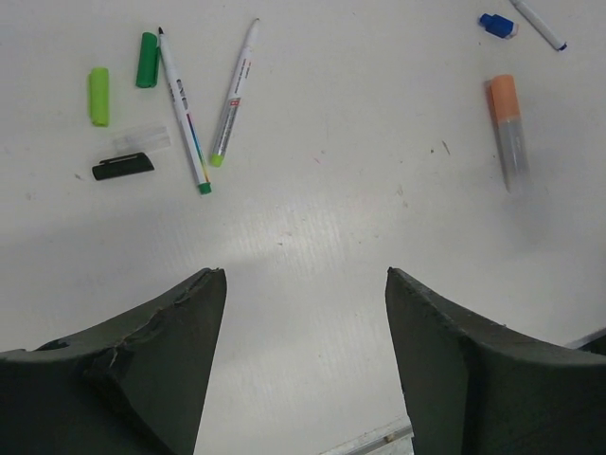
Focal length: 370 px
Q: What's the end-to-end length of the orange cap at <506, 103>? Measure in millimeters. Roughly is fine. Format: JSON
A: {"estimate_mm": 43}
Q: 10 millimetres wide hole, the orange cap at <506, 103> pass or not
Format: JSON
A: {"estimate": false}
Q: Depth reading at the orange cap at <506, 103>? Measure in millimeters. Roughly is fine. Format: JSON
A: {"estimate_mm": 361}
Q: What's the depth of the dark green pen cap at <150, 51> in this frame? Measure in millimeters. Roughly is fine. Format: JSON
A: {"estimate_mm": 282}
